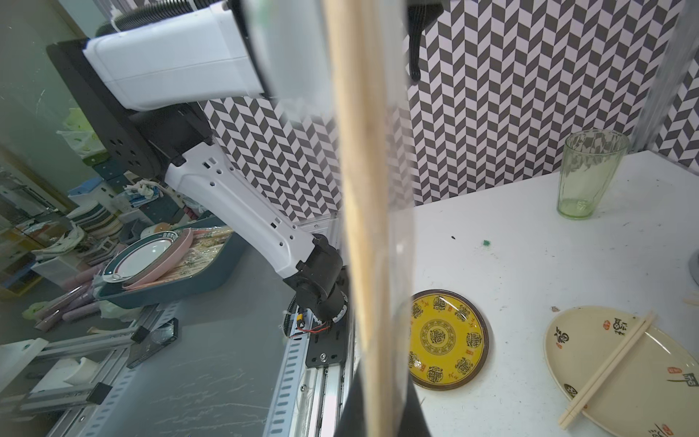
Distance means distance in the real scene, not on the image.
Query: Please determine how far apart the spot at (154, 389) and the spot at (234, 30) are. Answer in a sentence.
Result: I get 59.4 cm.
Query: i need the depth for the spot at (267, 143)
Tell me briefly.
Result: Around 57.8 cm.
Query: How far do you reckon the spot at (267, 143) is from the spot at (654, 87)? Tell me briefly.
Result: Looks like 84.1 cm.
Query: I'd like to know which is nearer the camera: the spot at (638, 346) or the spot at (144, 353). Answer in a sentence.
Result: That would be the spot at (638, 346).
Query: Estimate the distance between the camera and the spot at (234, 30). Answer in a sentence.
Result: That's 16.7 cm.
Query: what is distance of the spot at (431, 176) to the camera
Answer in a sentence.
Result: Its depth is about 63.0 cm.
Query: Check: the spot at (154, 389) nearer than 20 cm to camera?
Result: no
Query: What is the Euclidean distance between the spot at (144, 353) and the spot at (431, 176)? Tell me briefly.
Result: 74.5 cm
